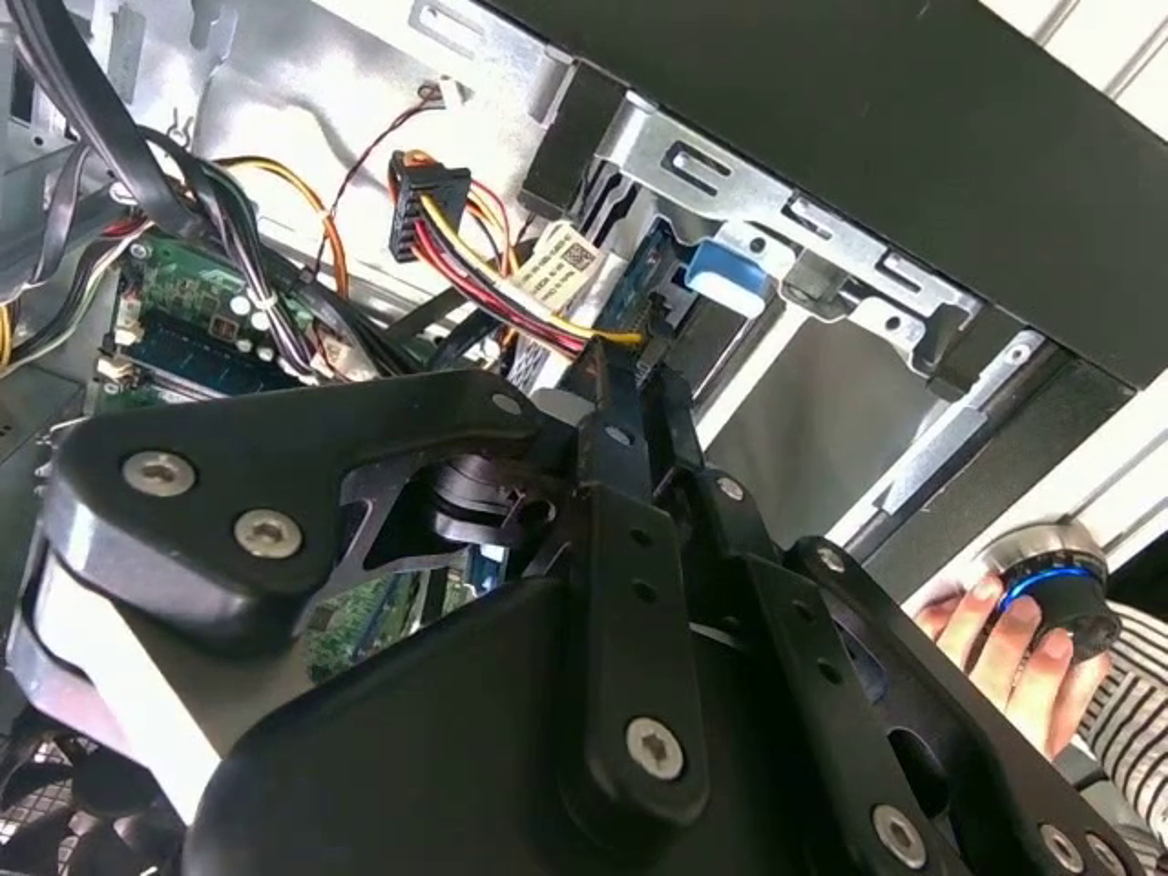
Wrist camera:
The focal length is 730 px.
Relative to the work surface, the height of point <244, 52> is 0.0 in.
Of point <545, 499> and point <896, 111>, point <896, 111> is lower.
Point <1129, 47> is 0.0 in above the work surface.
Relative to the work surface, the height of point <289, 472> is 9.4 in.
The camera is 11.9 in above the work surface.
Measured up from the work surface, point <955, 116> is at 7.0 in.
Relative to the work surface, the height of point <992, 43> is 7.0 in.
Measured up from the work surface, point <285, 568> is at 9.9 in.
